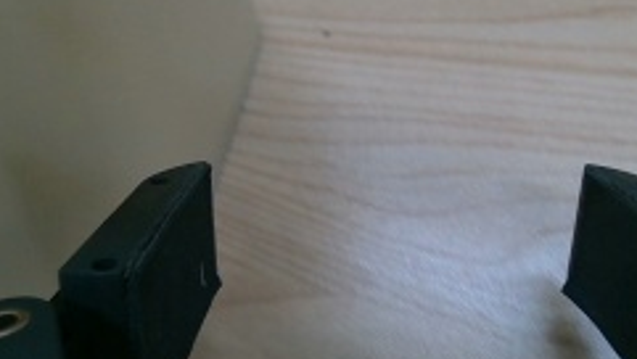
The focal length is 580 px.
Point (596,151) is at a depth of 0.126 metres.
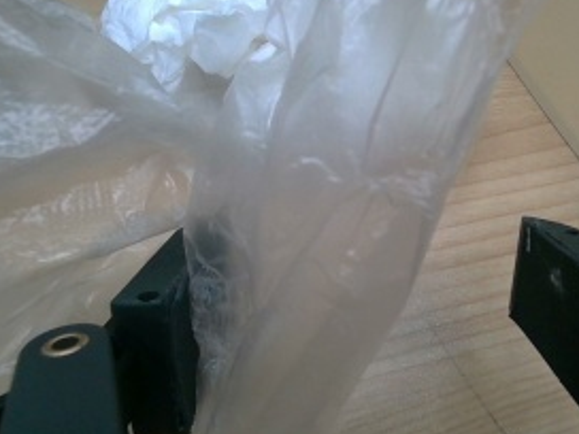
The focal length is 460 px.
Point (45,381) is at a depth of 0.061 metres.
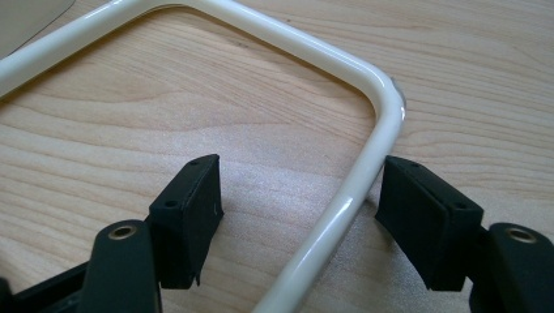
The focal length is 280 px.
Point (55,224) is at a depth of 0.104 metres.
